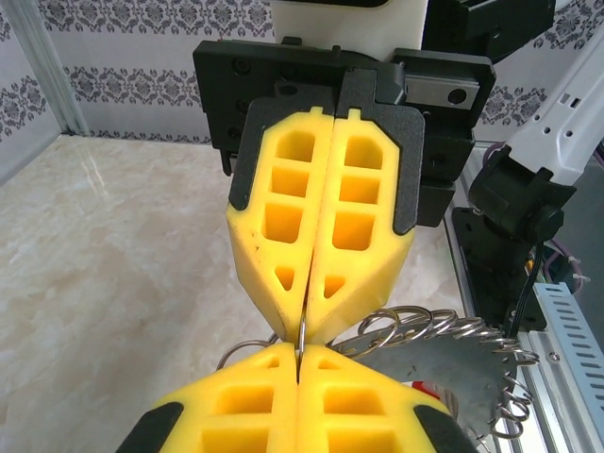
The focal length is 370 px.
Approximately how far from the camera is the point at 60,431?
1.083 ft

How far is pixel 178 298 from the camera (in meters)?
0.437

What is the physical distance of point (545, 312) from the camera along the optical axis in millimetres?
418

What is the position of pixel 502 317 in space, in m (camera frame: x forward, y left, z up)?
(0.405, -0.227, -0.097)

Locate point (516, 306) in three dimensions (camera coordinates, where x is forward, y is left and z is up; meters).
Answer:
(0.404, -0.243, -0.084)

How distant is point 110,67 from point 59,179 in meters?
0.246

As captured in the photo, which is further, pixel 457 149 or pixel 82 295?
pixel 82 295

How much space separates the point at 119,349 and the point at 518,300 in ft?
1.431

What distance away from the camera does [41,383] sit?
36.2 cm

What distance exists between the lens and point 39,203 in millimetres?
570

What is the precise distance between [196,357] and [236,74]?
0.327 m

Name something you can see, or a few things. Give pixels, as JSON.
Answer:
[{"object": "red tag", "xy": [429, 389]}, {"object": "keyring", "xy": [461, 329]}]

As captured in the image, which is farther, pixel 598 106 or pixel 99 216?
pixel 99 216

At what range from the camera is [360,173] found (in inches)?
4.01

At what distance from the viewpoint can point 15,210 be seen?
557 mm

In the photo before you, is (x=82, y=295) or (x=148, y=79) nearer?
(x=82, y=295)

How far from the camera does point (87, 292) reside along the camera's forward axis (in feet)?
1.459

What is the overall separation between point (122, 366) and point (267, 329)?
0.152m
